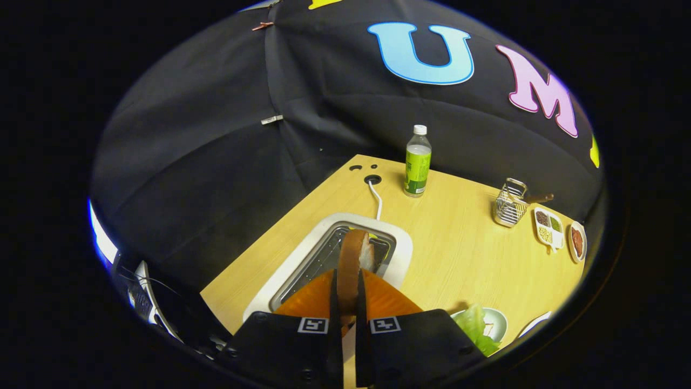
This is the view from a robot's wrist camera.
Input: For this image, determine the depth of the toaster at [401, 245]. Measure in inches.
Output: 6.6 inches
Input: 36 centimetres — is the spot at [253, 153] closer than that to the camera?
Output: no
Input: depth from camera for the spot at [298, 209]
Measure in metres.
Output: 0.505 metres
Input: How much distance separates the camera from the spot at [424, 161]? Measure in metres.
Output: 0.387 metres
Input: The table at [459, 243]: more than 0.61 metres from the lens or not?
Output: no
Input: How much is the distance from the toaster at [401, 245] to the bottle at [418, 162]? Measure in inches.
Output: 11.7 inches
